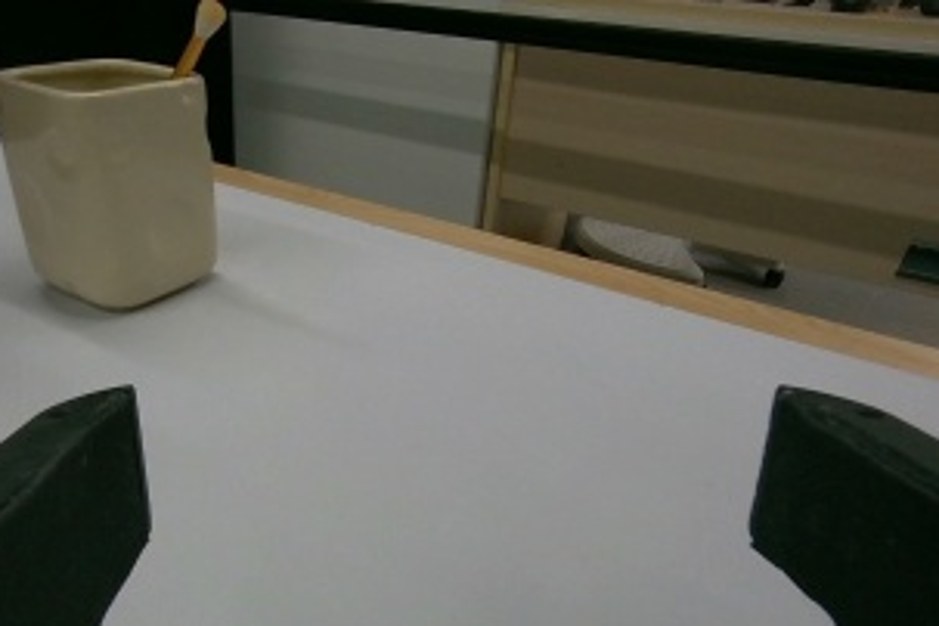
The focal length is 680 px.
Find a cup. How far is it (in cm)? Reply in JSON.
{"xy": [100, 122], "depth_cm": 29.1}
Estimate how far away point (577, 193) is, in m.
1.444
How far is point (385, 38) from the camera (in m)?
1.485
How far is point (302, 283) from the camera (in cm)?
38.9
